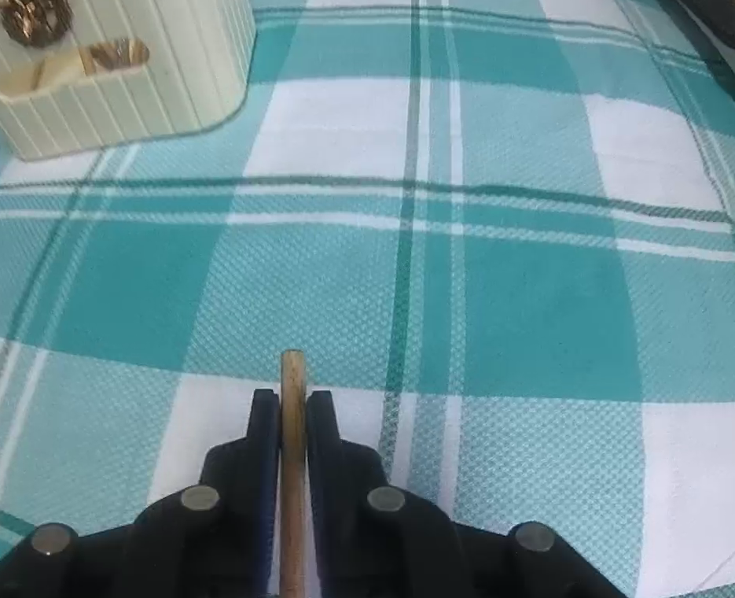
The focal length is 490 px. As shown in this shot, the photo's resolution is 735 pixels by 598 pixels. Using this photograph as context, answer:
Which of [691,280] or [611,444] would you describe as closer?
[611,444]

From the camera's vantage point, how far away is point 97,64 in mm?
181

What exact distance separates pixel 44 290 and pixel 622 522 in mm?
253

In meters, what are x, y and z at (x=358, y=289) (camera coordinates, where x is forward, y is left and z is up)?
(0.184, 0.003, 0.003)

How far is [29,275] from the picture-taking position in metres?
0.187

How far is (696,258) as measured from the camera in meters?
0.187

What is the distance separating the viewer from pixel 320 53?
0.260 metres

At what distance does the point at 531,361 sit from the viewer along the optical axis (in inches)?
6.61

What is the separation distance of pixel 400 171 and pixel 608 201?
0.099m

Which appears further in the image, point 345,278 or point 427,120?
point 427,120

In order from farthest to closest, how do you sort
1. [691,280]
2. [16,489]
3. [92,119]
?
[92,119]
[691,280]
[16,489]

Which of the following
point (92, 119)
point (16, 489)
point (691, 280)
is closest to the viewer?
point (16, 489)

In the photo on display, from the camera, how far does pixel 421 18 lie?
0.913 ft

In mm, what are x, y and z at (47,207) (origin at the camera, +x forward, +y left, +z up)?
(208, 165, 47)

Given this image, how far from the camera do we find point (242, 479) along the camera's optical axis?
8.2 cm

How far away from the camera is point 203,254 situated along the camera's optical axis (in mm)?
192

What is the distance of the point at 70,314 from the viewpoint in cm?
17.8

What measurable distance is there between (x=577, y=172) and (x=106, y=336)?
0.728 ft

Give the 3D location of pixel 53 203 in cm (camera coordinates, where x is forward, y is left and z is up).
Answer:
(20.9, 16.2, 4.9)

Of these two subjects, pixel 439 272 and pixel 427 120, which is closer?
pixel 439 272

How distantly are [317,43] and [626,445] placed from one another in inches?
10.51

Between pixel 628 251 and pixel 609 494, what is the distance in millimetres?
102

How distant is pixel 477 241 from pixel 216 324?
0.108 metres
